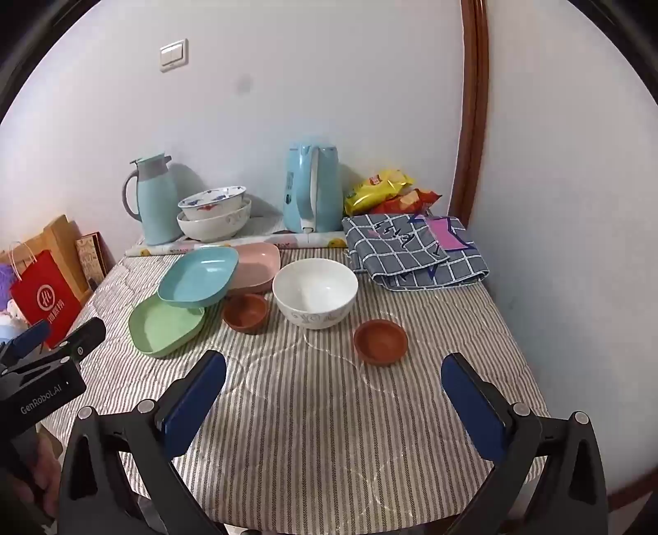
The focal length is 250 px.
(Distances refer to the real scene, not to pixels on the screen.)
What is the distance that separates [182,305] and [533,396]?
0.552m

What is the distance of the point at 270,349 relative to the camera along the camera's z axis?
341mm

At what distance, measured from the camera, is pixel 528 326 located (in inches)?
17.02

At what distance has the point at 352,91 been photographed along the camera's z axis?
0.509m

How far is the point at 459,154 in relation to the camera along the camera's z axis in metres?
0.605

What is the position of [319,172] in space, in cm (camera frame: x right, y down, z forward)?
(-3.0, -22.7, 49.6)

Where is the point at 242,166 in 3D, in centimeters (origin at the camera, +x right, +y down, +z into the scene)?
(-25.0, -30.9, 60.4)

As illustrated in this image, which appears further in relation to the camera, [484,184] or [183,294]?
[484,184]

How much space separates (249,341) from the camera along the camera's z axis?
35.1cm

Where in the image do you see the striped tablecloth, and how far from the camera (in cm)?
(313, 432), 25.0 cm

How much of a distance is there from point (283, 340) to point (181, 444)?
0.297 meters

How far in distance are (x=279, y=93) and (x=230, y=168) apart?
0.791ft

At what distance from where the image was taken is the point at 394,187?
55.8 centimetres

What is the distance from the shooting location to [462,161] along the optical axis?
0.602 meters

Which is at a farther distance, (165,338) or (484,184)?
(484,184)

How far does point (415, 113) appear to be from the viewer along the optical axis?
0.544 m

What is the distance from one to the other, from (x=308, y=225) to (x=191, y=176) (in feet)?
1.299

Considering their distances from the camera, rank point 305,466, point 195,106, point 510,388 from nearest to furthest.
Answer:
point 305,466 → point 510,388 → point 195,106
